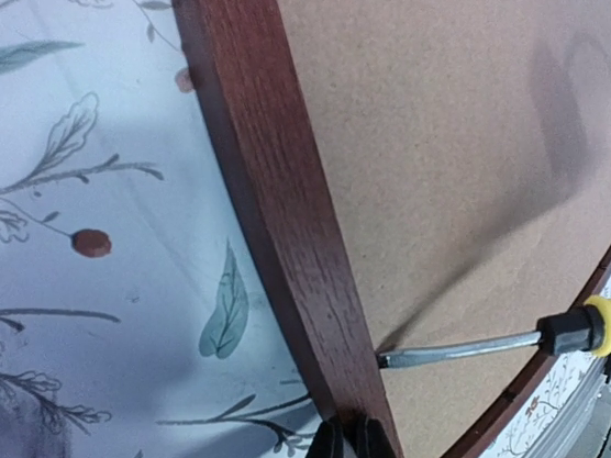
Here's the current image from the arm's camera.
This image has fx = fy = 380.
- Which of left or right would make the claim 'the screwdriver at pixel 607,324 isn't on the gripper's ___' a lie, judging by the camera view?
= right
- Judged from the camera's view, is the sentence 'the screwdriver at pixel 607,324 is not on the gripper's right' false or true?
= false
